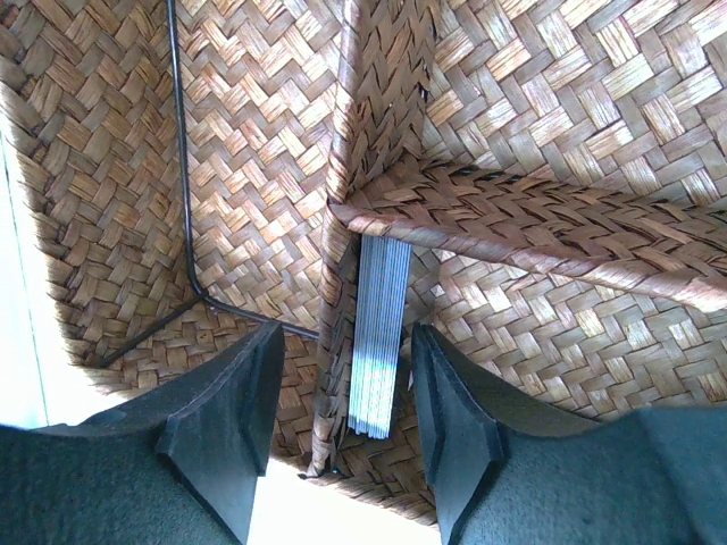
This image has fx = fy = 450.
> From the camera, how far is the surface at (24, 156)?
A: 25cm
B: 8cm
C: 4cm
D: 14cm
D
> Please compare the surface at (350, 144) and the surface at (44, 196) and say which is nearer to the camera.
A: the surface at (350, 144)
B: the surface at (44, 196)
A
> How far does the surface at (409, 449) lie from the point of view of this shot?
A: 16cm
B: 30cm
A
> How much distance separates the camera from the surface at (576, 34)?
A: 8cm
B: 14cm
B
> What's the camera's distance to the surface at (466, 208)?
A: 40cm
B: 12cm
C: 22cm
D: 7cm
B
> From the surface at (251, 421), how far is the surface at (350, 144)?
A: 1cm
B: 3cm
C: 7cm
C
